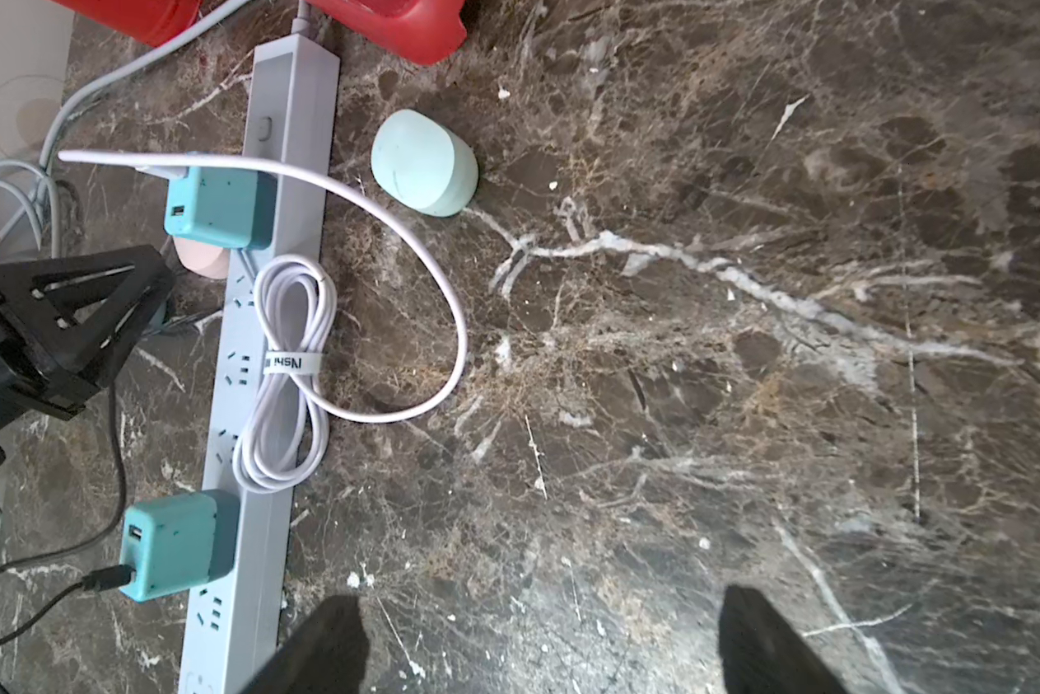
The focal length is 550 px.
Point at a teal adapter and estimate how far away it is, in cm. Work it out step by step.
Pixel: (177, 544)
Edges: (172, 496), (185, 589)
Size in pixels = √((185 − 172)² + (589 − 496)²) = 94 px
Actual size ≈ 4.5 cm
Distance = focal length × actual size / size in pixels = 550 × 4.5 / 94 = 26.3 cm
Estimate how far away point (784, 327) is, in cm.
20.4
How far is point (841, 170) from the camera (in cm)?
19.9
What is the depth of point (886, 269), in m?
0.189
